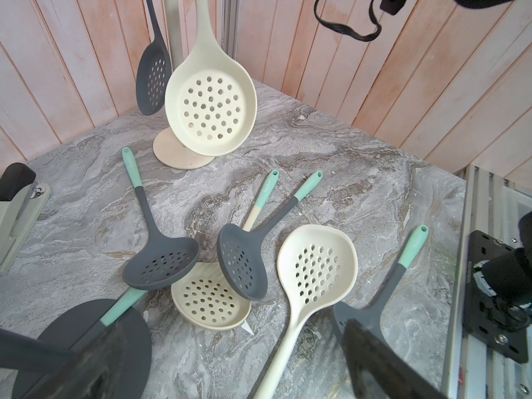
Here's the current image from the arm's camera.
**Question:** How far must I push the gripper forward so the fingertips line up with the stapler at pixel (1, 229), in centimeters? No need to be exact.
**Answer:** 19 cm.

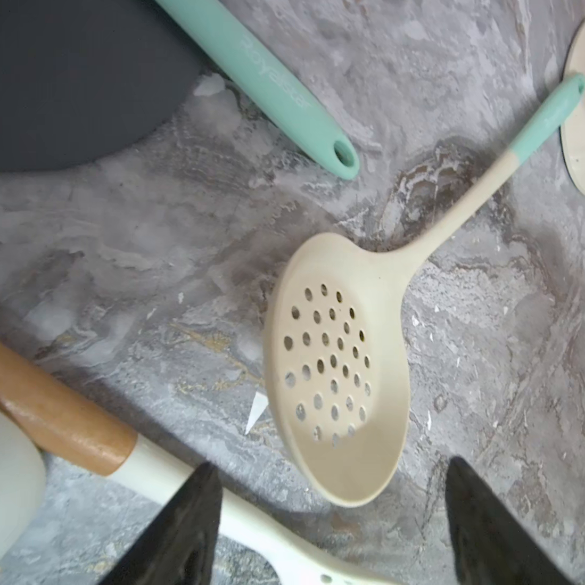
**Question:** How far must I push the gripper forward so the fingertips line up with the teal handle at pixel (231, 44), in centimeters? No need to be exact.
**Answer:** 8 cm.

